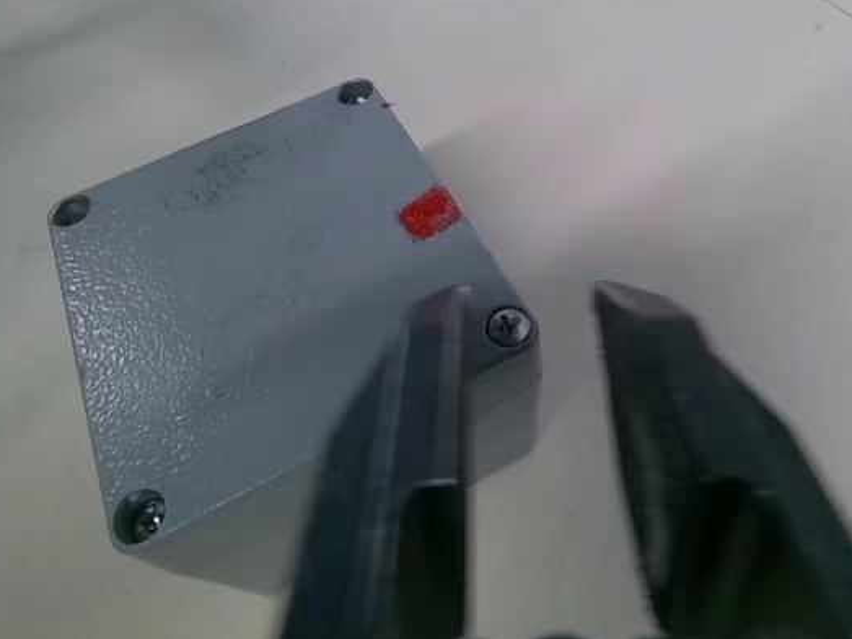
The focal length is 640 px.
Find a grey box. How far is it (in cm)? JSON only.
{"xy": [243, 273], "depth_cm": 11.9}
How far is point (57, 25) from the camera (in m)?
0.264
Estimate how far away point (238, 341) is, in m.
0.111
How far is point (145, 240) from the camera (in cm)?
12.5
